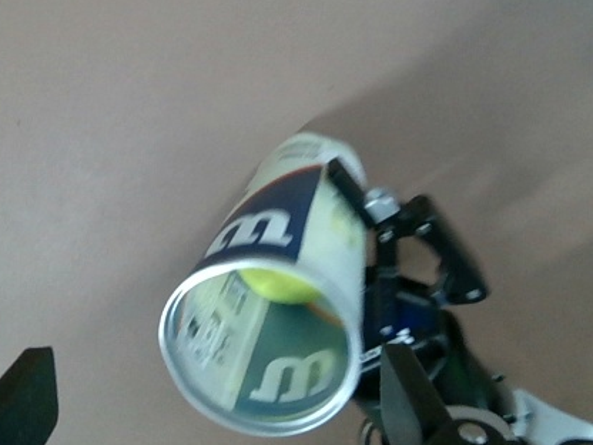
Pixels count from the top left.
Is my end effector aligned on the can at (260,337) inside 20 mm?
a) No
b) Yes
a
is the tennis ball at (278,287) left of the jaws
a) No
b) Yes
a
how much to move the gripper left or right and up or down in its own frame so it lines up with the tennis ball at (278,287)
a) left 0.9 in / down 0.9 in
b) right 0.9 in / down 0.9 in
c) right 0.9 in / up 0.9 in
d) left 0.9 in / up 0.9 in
b
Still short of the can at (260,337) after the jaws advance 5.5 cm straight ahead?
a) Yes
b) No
a
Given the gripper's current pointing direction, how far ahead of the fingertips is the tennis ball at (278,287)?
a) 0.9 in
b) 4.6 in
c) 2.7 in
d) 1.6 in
b
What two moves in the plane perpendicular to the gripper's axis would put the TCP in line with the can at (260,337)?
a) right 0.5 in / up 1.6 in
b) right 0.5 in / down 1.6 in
b
